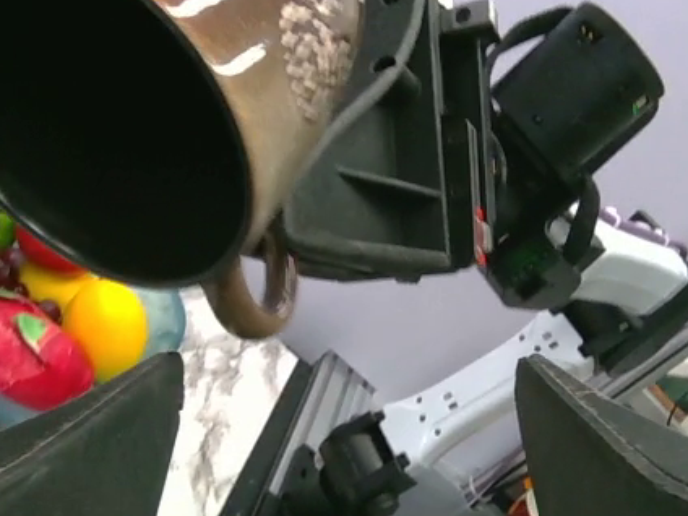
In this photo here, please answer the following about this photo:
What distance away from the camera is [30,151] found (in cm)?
12.9

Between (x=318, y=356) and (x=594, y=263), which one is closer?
(x=594, y=263)

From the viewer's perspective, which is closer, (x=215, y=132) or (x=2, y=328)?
(x=215, y=132)

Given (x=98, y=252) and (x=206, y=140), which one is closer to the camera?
(x=98, y=252)

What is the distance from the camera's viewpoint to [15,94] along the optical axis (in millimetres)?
126

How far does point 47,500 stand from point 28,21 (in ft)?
0.282

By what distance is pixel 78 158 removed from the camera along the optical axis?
136mm

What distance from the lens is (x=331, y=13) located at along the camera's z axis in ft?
0.429

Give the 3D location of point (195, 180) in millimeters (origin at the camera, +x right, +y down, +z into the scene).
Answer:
(-33, -17, 144)

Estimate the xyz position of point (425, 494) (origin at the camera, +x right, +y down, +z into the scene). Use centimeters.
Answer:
(11.1, 32.0, 84.0)

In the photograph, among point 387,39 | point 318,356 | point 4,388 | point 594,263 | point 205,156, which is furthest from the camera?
point 318,356

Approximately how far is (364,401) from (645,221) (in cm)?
49.7

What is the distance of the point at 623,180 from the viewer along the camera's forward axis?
75.5cm

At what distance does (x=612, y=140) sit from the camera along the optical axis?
280mm

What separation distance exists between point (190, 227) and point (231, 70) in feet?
0.148

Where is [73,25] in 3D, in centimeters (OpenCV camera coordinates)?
(-5.4, -4.6, 13.0)

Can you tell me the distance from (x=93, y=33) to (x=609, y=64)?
0.689 feet

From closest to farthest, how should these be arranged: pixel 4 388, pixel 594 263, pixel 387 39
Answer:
pixel 387 39, pixel 594 263, pixel 4 388

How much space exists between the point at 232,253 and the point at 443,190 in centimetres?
10.8

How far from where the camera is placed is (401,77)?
0.203 meters

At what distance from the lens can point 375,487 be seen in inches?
21.49

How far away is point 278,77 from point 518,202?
227 millimetres

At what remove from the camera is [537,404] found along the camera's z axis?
12.6cm
